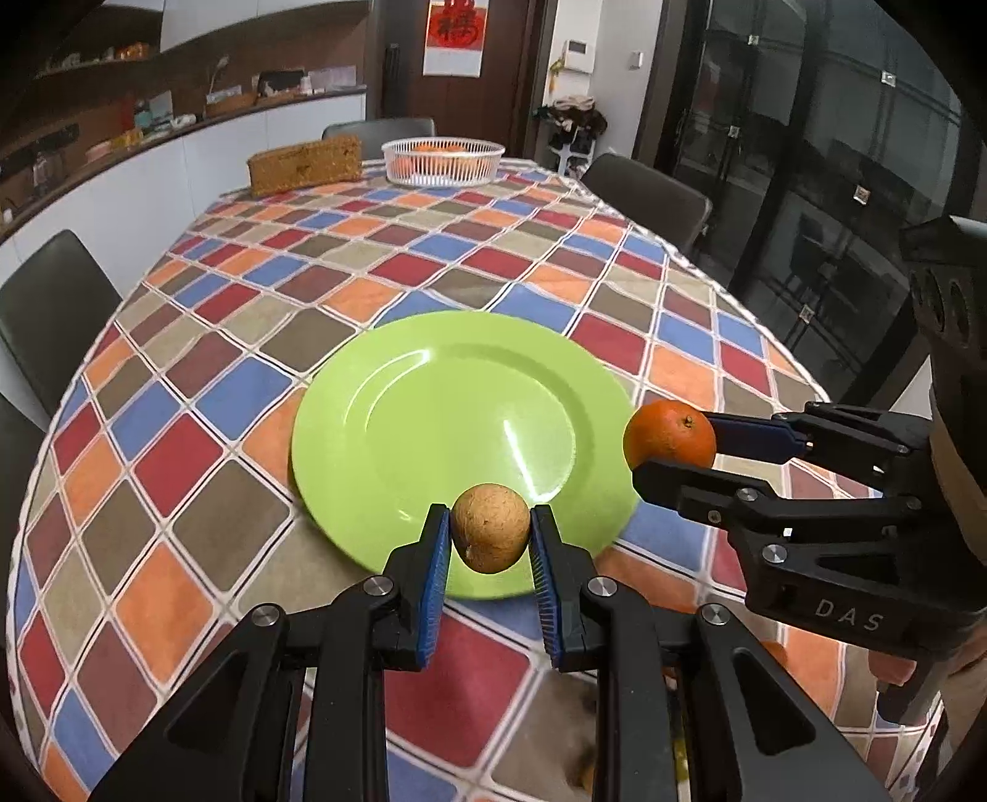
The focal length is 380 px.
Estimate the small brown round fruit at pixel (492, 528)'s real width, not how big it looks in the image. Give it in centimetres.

2.4 cm

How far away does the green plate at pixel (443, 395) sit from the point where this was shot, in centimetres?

26.1 cm

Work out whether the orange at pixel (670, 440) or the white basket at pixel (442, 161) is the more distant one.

the white basket

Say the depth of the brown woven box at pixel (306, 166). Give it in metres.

0.602 m

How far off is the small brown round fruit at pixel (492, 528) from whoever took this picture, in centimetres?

10.8 cm

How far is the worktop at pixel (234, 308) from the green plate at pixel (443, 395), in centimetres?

26.8 cm

